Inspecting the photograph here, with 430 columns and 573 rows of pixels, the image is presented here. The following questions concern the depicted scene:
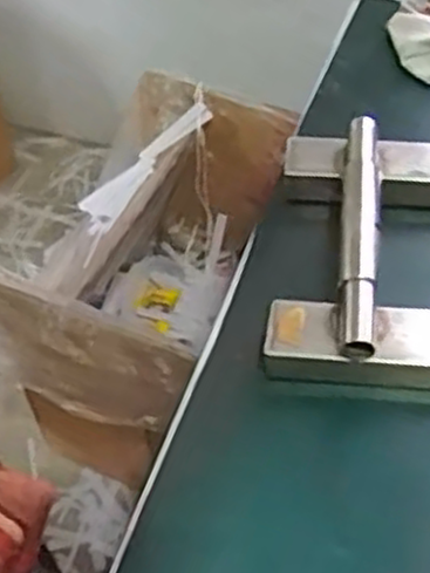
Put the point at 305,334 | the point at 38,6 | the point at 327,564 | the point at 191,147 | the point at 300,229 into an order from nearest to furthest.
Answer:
the point at 327,564, the point at 305,334, the point at 300,229, the point at 191,147, the point at 38,6

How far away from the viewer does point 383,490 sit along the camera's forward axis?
45.7cm

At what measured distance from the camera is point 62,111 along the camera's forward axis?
158.0 centimetres

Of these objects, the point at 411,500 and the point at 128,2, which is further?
the point at 128,2

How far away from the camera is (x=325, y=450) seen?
47.2 cm

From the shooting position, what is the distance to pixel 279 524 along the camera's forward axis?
0.451 meters

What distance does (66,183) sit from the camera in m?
1.570

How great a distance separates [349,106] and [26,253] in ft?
3.101

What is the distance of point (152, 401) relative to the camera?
899mm

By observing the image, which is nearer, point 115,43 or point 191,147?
point 191,147

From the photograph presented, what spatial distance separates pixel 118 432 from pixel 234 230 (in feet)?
1.115

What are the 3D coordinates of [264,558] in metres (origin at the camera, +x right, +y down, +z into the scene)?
(0.025, 0.134, 0.441)

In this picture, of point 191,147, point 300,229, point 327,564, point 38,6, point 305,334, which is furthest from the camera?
point 38,6

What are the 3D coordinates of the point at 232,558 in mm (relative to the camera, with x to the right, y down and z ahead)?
(9, 134, 444)

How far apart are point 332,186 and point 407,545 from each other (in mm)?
233

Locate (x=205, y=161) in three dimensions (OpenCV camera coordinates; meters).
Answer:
(-0.013, -0.171, 1.178)

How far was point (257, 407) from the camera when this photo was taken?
1.620ft

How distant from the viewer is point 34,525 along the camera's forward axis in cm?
69.4

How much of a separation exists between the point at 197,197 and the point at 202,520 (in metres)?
0.786

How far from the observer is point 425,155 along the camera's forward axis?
0.564m

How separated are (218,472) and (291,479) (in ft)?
0.131

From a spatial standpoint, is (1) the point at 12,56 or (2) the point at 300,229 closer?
(2) the point at 300,229

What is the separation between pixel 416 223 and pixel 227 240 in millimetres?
693
